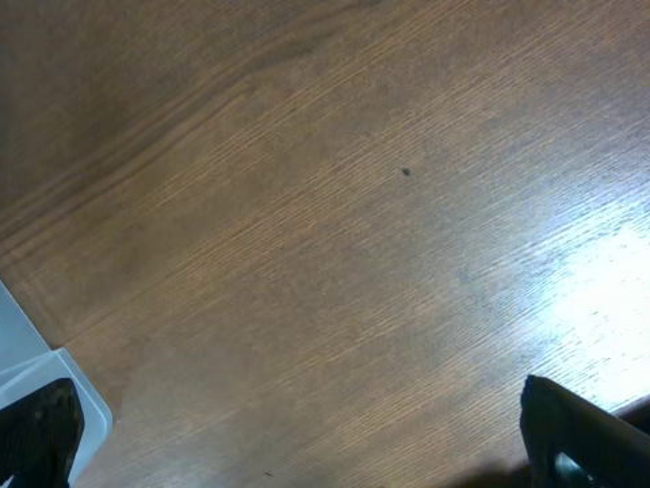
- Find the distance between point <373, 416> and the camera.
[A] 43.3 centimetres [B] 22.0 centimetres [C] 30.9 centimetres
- [C]
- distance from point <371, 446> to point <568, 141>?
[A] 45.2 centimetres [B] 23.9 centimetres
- [B]
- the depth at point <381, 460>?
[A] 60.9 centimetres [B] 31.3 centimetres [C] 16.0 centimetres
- [B]
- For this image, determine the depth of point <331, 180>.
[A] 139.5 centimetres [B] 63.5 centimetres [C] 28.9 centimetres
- [C]
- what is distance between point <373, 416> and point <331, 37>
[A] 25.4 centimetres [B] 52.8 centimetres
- [A]
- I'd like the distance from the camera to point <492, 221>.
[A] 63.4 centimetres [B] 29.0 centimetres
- [B]
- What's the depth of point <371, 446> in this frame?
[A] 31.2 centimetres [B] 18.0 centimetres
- [A]
